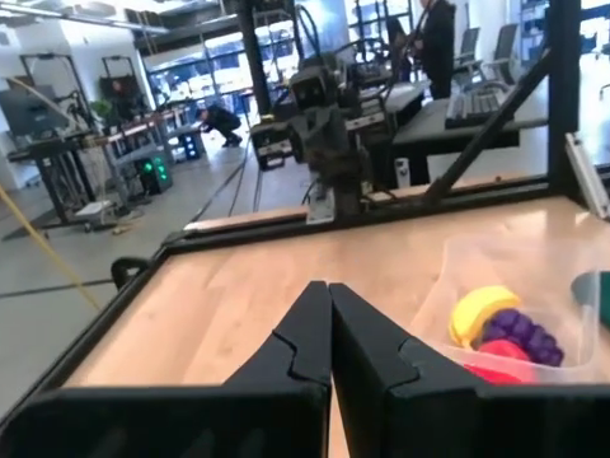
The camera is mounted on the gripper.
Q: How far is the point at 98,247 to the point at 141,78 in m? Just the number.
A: 2.63
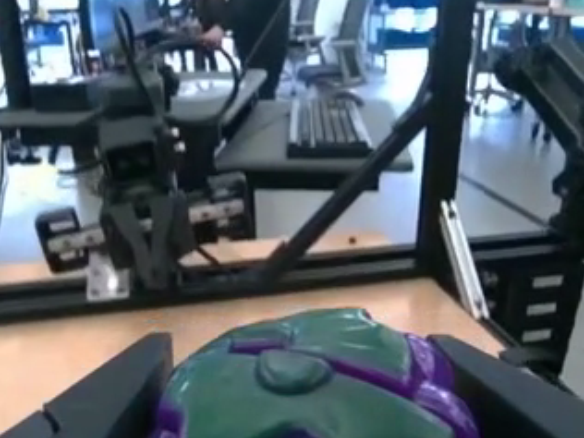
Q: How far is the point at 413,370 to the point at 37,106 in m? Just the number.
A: 1.19
